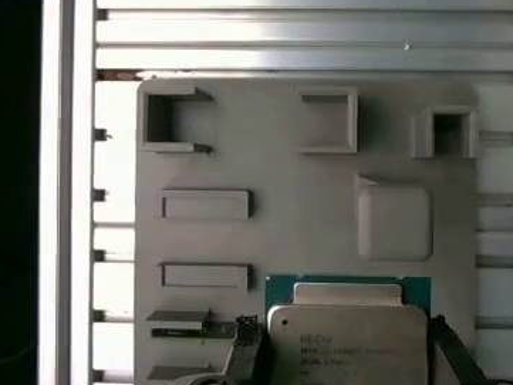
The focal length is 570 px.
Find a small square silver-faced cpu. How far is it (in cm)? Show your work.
Pixel: (350, 345)
Edges: (273, 375), (427, 375)
Size in the image = 427 - 273 = 154 px
True size ≈ 4.0 cm
Depth = focal length · true size / size in the image = 570 · 4.0 / 154 = 14.8 cm
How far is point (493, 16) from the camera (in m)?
0.36
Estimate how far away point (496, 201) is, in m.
0.36
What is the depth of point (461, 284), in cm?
35.7
